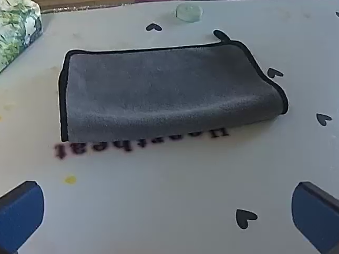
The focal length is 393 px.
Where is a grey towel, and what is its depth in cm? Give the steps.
Location: (169, 91)
Endpoints: (59, 106), (270, 77)
Span in pixels = sqrt((270 - 59)^2 + (106 - 77)^2) = 213 px
Actual span: about 30.1 cm
Distance from the camera = focal length * actual span / span in pixels = 393 * 30.1 / 213 = 55.5 cm
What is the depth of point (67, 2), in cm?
219.9
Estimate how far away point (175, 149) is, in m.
0.475
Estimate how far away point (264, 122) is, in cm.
52.2
